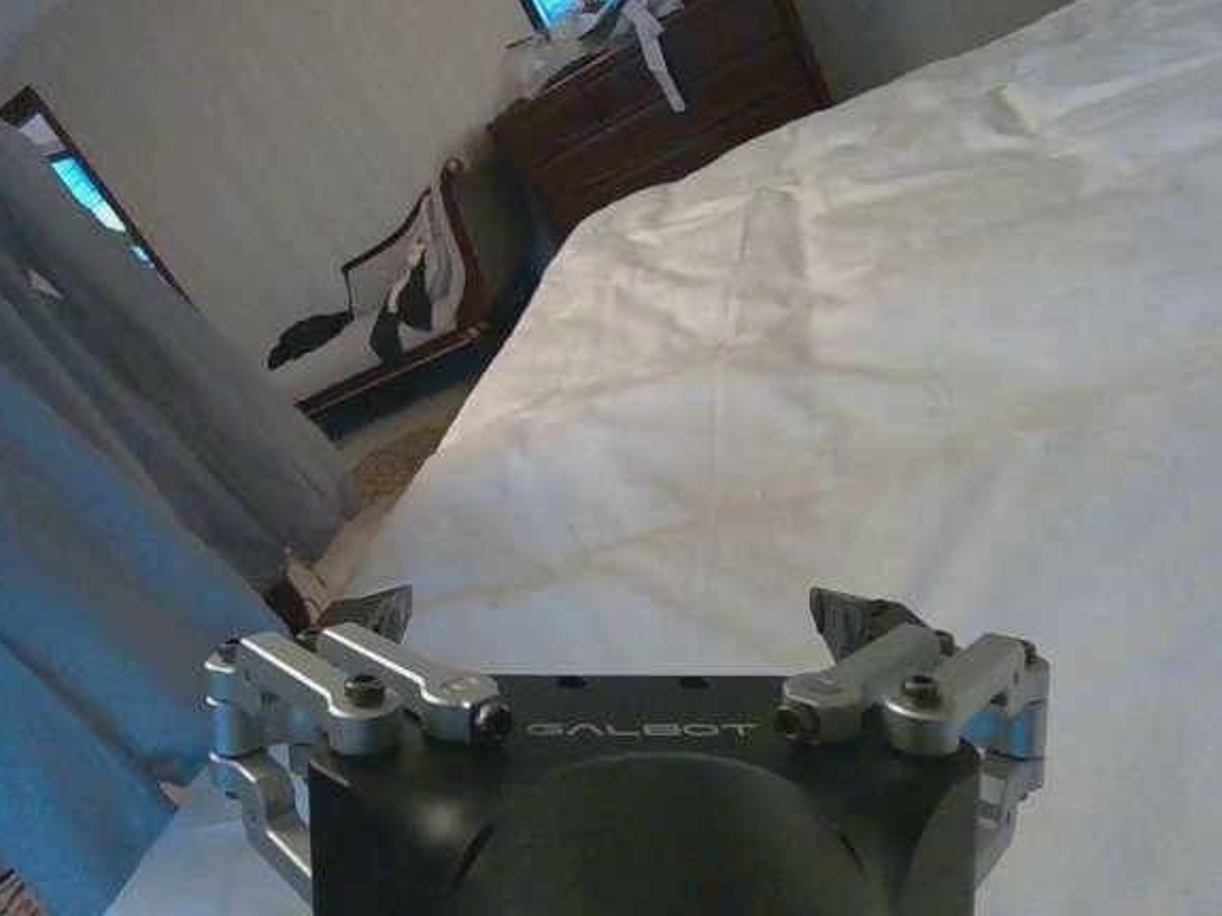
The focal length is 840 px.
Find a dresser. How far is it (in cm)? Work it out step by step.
Location: (598, 139)
Endpoints: (517, 174), (802, 31)
Span in pixels = √((802 − 517)² + (174 − 31)²) = 319 px
Actual span ≈ 114.7 cm
Distance = focal length × actual span / span in pixels = 840 × 114.7 / 319 = 302.0 cm
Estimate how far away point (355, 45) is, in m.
3.63
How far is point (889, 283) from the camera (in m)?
0.77
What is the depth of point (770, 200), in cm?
123.0
